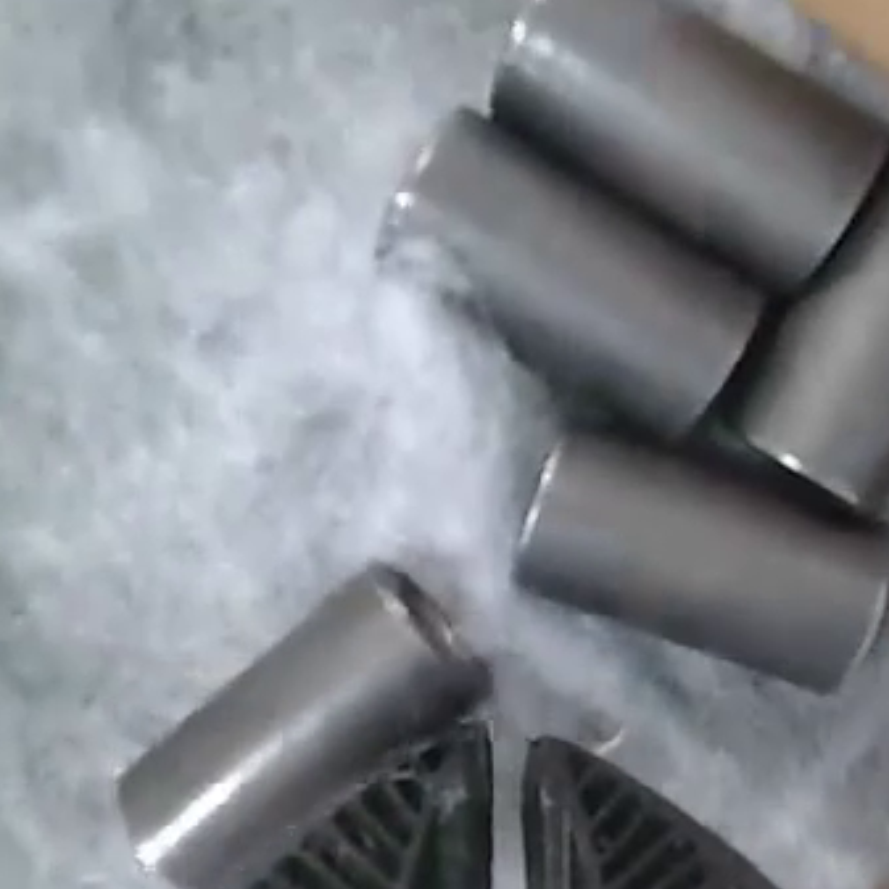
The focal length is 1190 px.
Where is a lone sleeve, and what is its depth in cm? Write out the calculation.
Position in the image: (302, 734)
Endpoints: (132, 843), (447, 622)
Apparent size = √((447 - 132)² + (843 - 622)²) = 385 px
Actual size ≈ 4.0 cm
Depth = focal length · actual size / apparent size = 1190 · 4.0 / 385 = 12.4 cm
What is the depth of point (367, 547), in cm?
13.2
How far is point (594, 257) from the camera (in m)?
0.114
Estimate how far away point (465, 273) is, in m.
0.114
